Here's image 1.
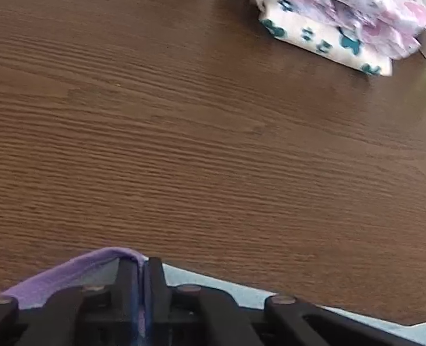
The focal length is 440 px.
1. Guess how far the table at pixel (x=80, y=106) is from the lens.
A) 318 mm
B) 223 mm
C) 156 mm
B) 223 mm
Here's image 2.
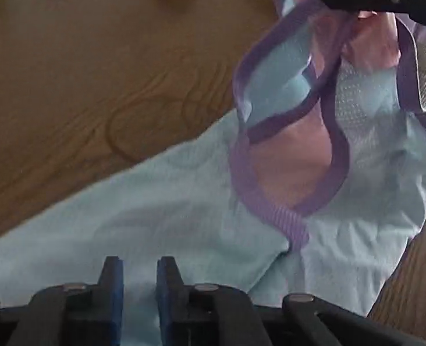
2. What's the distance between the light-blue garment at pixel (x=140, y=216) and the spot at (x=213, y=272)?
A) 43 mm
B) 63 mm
A) 43 mm
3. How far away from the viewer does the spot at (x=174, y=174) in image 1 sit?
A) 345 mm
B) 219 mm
B) 219 mm
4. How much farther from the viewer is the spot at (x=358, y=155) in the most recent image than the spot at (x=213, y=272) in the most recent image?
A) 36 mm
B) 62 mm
B) 62 mm
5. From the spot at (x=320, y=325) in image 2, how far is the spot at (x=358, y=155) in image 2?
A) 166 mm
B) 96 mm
A) 166 mm
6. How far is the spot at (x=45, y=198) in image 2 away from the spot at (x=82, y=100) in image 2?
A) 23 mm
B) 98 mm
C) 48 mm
B) 98 mm
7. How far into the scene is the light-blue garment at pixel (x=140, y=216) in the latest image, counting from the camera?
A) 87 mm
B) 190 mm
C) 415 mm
B) 190 mm
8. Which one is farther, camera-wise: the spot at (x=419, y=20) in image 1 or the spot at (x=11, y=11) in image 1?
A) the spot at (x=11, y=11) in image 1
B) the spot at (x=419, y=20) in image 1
B) the spot at (x=419, y=20) in image 1
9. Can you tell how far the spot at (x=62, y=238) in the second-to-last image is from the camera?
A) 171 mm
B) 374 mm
A) 171 mm
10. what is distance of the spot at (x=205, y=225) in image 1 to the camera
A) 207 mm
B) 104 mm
A) 207 mm
